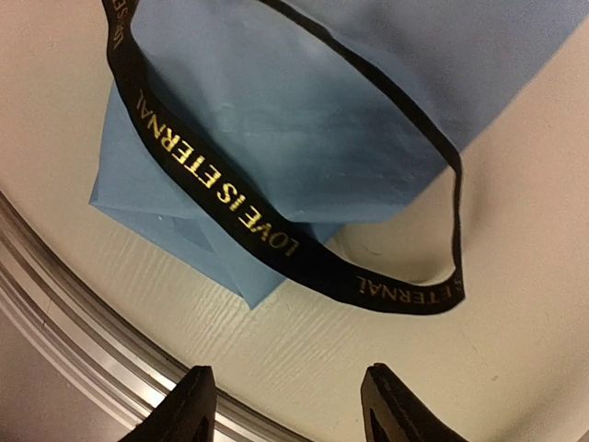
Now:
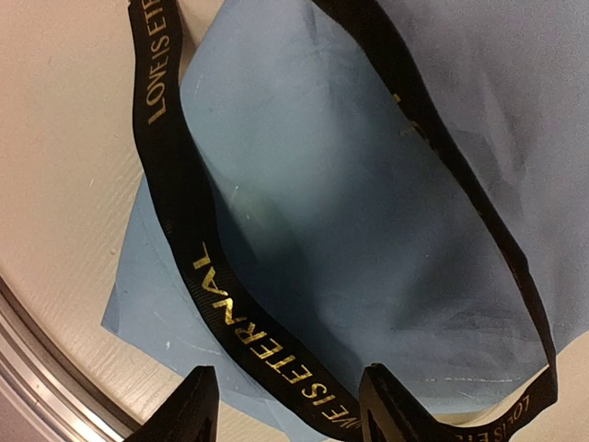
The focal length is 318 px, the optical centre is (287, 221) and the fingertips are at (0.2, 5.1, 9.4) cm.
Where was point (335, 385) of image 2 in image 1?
[244, 185]
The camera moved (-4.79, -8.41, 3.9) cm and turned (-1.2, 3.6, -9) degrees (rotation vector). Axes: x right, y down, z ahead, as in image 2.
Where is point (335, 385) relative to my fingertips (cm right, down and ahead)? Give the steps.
In image 1: (244, 185)
Lens distortion: too large to triangulate
Depth by eye ≈ 10.3 cm
Right of the camera ≈ 1.7 cm
Down from the camera ≈ 5.9 cm
Offset = (right, down, depth) - fingertips = (1.7, 5.9, 10.3) - (0.2, 5.1, 9.4) = (1.5, 0.8, 0.9) cm
Would the fingertips close on that exact spot? maybe
